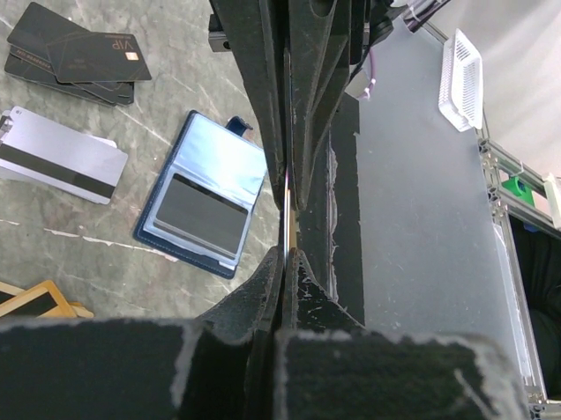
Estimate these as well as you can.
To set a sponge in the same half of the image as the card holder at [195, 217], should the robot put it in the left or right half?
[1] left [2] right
1
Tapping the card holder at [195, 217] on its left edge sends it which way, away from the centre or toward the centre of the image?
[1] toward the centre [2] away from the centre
1
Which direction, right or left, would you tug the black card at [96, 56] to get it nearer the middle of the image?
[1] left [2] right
2
